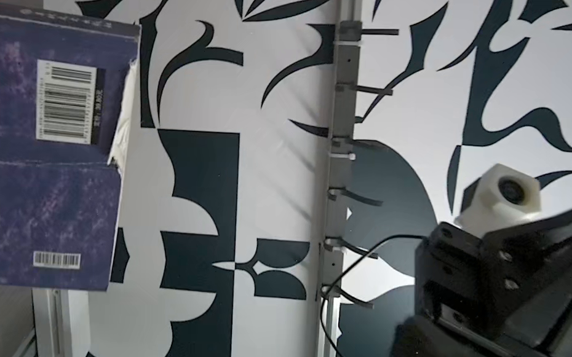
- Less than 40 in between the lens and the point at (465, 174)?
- yes
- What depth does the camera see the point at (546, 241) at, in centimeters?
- about 28.2 cm
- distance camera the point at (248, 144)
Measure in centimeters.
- about 66.3 cm
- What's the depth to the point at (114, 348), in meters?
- about 0.745 m
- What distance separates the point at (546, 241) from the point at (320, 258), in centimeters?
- about 44.8 cm
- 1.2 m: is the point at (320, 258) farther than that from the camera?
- no
